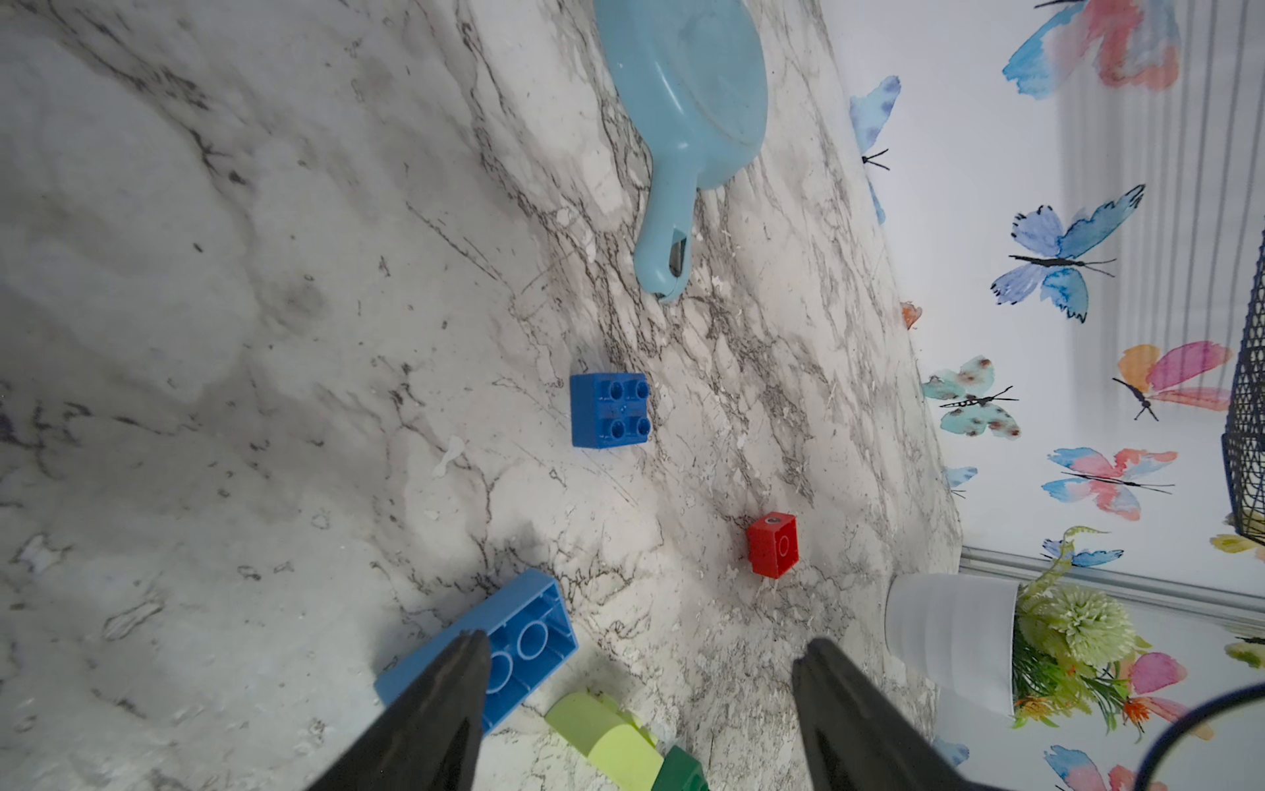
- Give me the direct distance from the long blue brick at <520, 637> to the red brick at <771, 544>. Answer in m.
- 0.183 m
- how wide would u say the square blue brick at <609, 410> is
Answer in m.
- 0.036 m
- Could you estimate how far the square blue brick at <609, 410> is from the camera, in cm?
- 19.9 cm
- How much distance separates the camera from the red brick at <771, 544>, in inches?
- 11.5 in
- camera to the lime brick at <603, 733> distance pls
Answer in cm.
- 18.0 cm
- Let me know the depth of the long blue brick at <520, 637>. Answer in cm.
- 16.3 cm
